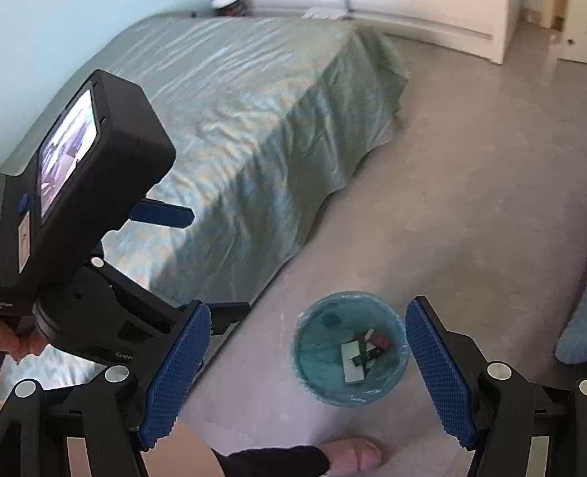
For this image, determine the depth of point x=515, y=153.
Seen from the camera, point x=515, y=153 lies at a depth of 96.7 cm.

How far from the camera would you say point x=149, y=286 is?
The depth of point x=149, y=286 is 65.3 cm.

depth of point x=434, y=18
The distance from the camera to point x=434, y=18 is 121.8 cm.

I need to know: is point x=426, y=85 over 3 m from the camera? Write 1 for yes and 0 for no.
0

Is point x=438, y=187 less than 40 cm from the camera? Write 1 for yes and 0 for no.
0

